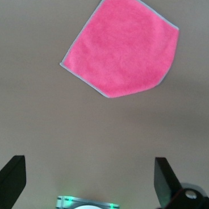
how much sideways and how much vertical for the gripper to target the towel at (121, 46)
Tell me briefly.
0.052 m right and 0.102 m up.
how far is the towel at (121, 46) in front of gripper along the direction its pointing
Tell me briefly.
The towel at (121, 46): 0.395 m.
